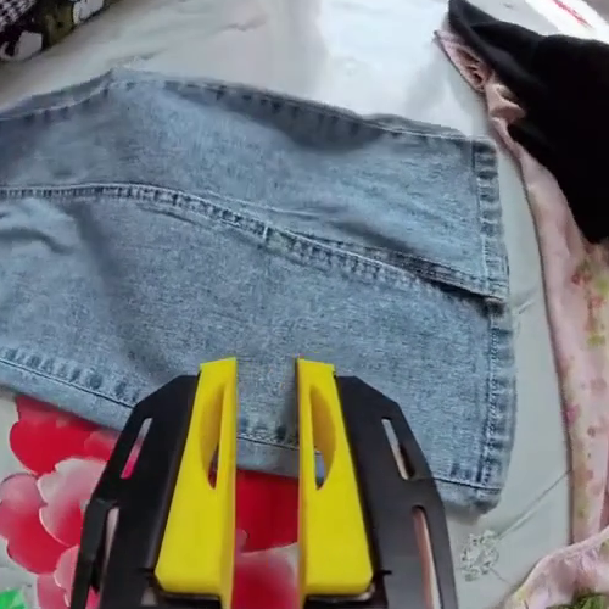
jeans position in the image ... [210, 227]
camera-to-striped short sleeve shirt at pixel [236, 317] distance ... Not in this picture
